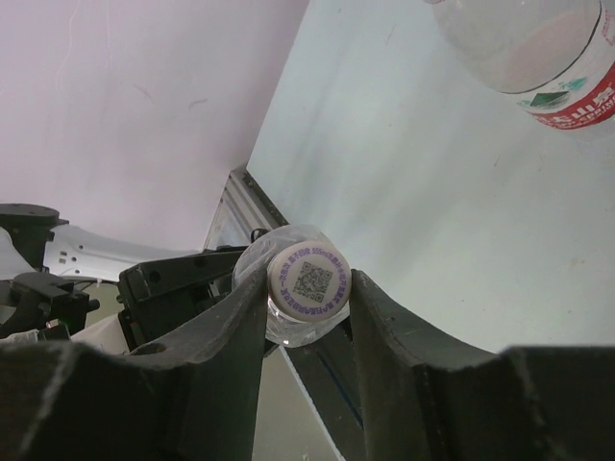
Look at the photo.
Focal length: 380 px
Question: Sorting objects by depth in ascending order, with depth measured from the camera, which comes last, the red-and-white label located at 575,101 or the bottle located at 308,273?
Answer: the red-and-white label

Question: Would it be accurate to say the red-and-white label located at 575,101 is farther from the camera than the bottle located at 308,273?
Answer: yes

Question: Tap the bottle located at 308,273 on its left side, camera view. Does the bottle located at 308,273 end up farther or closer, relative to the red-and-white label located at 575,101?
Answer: closer

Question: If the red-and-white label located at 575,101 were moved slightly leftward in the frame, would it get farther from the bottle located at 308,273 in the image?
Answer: no

